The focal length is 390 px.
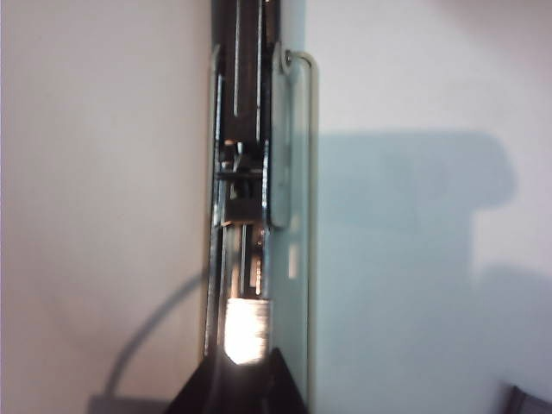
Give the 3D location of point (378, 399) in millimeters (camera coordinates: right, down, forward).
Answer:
(31, 61, 124)

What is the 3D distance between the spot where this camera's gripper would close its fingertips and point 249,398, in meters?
0.010

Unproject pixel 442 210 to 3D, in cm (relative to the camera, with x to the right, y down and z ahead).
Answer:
(5.1, 0.1, 12.4)

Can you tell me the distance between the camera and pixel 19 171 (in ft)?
0.487

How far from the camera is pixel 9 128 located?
0.493 ft

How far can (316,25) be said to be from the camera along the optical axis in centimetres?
13.4

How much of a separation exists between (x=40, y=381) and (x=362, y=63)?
6.29 inches

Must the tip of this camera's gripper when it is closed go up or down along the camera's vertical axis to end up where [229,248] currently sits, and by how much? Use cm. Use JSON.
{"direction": "up", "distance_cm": 2.6}

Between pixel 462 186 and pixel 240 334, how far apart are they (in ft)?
0.268

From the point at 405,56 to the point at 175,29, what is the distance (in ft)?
0.266

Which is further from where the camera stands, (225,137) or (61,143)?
(61,143)

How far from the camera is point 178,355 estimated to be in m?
0.134

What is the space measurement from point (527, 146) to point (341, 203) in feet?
0.195

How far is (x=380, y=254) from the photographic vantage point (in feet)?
0.414

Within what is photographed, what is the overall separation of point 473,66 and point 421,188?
0.138ft

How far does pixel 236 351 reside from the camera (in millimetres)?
96

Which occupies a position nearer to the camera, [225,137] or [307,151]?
[225,137]

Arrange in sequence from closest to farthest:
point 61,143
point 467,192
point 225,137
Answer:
1. point 225,137
2. point 467,192
3. point 61,143

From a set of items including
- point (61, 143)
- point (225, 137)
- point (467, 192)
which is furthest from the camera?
point (61, 143)

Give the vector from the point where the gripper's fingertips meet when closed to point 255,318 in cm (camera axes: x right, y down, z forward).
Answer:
(0.3, -1.0, 0.0)

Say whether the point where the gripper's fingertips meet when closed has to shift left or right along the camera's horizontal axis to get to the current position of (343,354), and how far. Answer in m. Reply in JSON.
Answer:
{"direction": "right", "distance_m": 0.029}

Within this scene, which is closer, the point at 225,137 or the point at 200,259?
the point at 225,137

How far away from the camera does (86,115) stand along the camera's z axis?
145mm

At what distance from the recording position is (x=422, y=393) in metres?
0.122

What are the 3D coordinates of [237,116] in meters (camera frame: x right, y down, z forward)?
(-0.011, -0.023, 0.103)

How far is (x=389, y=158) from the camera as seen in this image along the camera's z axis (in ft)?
0.419

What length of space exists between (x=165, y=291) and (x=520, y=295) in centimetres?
11.4
